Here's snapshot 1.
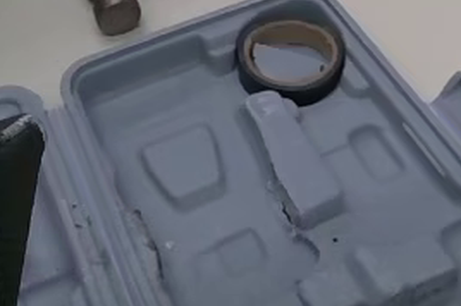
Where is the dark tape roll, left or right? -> Right
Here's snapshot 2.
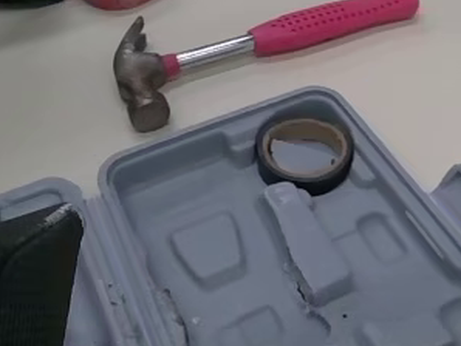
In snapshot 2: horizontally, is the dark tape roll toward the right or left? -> Right
